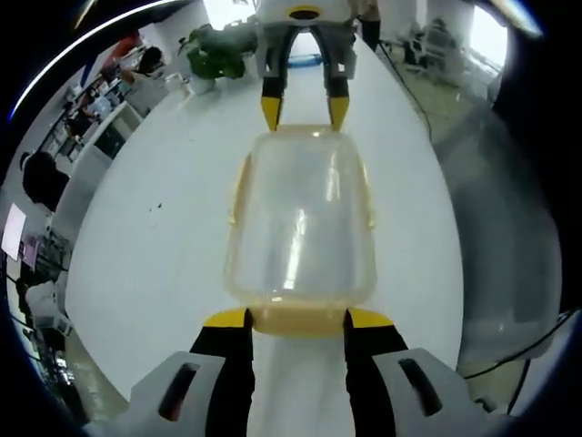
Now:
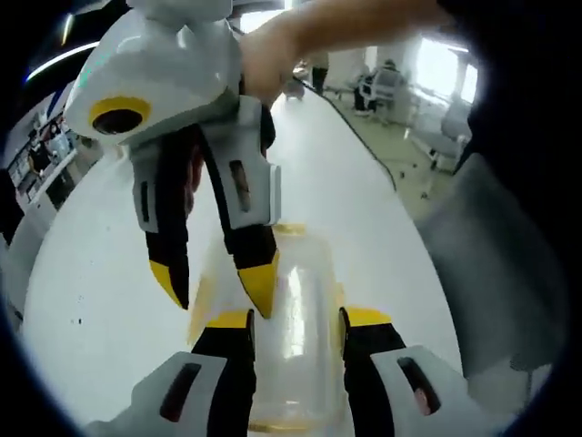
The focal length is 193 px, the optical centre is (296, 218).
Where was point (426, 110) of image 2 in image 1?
[476, 75]
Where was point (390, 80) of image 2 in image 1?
[441, 40]
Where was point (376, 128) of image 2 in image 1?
[425, 84]
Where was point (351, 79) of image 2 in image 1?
[401, 33]
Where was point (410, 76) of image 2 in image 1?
[462, 39]
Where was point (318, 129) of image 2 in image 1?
[365, 73]
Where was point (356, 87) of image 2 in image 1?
[406, 42]
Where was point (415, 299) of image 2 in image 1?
[424, 186]
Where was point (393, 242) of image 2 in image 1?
[412, 150]
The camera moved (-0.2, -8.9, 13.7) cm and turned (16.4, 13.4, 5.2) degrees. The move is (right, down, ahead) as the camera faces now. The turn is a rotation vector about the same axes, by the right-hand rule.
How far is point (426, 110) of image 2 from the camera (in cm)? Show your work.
Same point in image 1: (476, 75)
Lens distortion: too large to triangulate
Depth: about 162.6 cm
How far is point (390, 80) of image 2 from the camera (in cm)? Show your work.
Same point in image 1: (441, 40)
Lens distortion: too large to triangulate
Depth: about 220.2 cm
